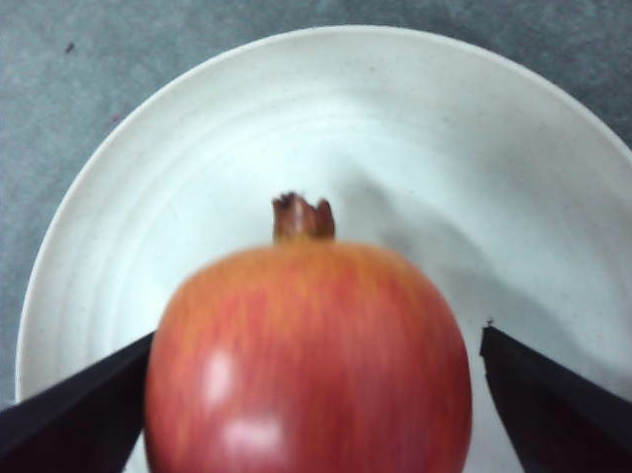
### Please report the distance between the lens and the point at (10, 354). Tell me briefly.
Relative to the camera, the point at (10, 354) sits at a depth of 18.1 centimeters.

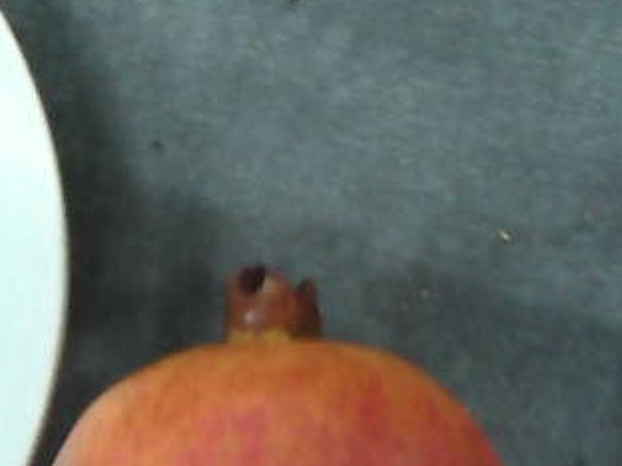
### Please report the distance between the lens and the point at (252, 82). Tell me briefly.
Relative to the camera, the point at (252, 82) sits at a depth of 19.1 centimeters.

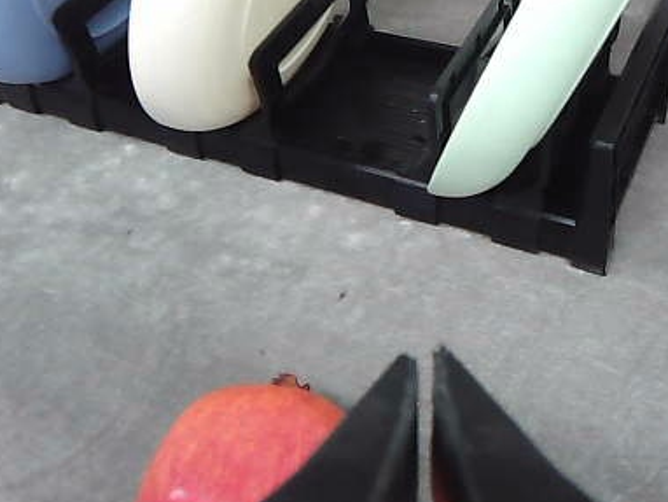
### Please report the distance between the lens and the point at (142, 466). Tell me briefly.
Relative to the camera, the point at (142, 466) sits at a depth of 33.1 centimeters.

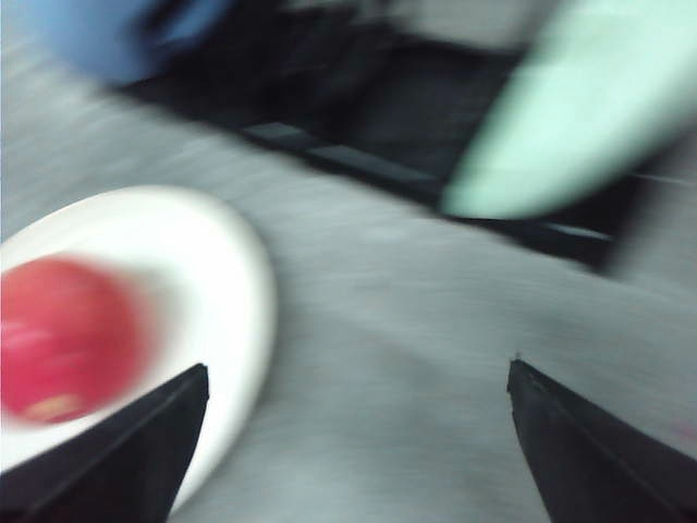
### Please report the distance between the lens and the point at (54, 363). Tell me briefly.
Relative to the camera, the point at (54, 363) sits at a depth of 21.4 centimeters.

